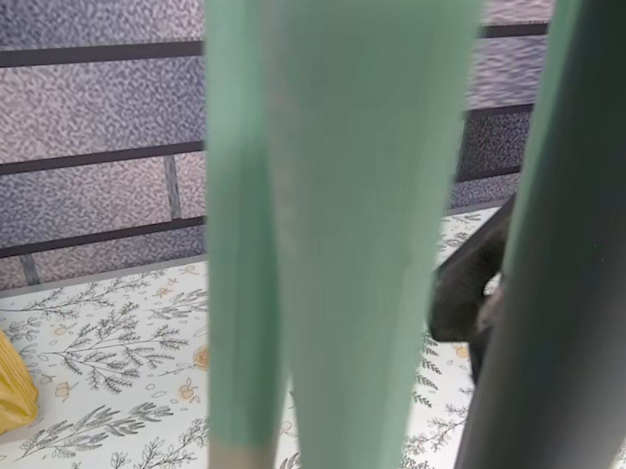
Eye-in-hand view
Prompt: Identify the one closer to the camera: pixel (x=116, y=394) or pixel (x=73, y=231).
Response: pixel (x=116, y=394)

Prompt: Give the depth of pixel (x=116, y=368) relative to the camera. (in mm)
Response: 460

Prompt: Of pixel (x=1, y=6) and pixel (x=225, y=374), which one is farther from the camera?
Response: pixel (x=1, y=6)

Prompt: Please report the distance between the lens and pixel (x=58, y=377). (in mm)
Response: 452

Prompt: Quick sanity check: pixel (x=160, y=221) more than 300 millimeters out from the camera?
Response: Yep

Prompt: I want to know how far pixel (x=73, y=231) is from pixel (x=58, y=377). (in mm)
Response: 160

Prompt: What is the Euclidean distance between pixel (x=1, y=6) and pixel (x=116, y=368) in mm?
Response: 289

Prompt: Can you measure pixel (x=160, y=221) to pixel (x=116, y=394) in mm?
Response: 201

